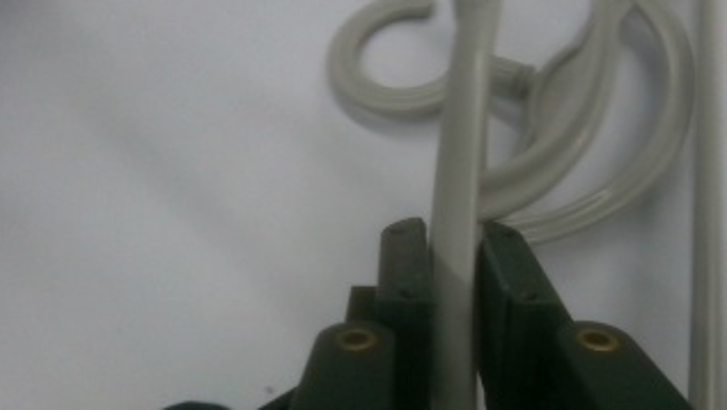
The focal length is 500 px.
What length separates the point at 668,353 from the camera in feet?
0.471

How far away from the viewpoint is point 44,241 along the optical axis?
195 millimetres

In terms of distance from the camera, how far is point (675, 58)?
0.169 meters

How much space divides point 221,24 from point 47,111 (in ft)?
0.267

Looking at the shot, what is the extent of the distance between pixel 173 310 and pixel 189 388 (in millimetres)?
28

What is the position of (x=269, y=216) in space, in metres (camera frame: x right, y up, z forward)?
(-0.034, -0.004, 0.185)

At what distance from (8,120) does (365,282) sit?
6.72 inches

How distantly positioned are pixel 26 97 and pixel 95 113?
35 millimetres

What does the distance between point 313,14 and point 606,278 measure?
6.28 inches

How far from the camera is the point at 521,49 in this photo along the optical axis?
0.197 m

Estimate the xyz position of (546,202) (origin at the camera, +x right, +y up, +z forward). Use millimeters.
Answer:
(64, 1, 169)

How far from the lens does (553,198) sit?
17.0 cm

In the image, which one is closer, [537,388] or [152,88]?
[537,388]

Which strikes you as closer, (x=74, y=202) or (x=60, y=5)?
(x=74, y=202)

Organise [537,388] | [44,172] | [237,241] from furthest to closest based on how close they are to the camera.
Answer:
[44,172] → [237,241] → [537,388]

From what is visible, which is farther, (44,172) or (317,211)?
(44,172)

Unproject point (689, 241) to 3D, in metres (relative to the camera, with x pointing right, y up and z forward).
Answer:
(0.107, -0.012, 0.156)

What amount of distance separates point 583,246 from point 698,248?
36 mm

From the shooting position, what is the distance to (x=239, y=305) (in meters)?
0.173

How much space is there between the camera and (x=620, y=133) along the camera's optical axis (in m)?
0.175

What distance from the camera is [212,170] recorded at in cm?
19.6

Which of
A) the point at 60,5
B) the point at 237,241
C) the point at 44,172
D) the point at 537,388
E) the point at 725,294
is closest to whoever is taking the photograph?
the point at 537,388

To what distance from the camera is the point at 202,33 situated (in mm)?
225
